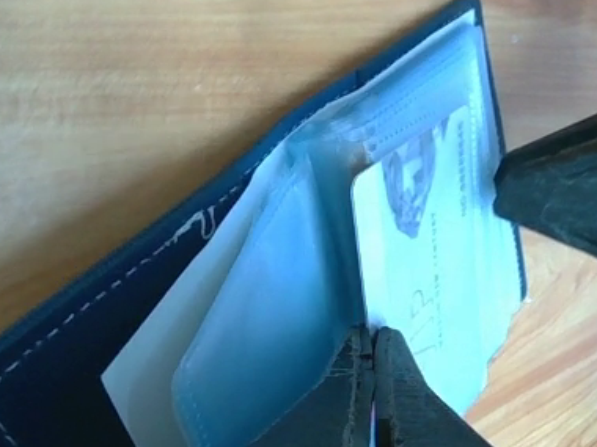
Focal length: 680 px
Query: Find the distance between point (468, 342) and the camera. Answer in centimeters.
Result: 17.7 cm.
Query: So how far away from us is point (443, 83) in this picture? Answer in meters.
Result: 0.164 m.
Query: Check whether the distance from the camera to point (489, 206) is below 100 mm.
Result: Nope.
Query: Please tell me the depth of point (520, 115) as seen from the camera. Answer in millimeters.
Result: 216 mm.
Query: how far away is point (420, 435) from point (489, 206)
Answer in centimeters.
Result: 10.4 cm.
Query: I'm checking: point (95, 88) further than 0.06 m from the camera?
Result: Yep.
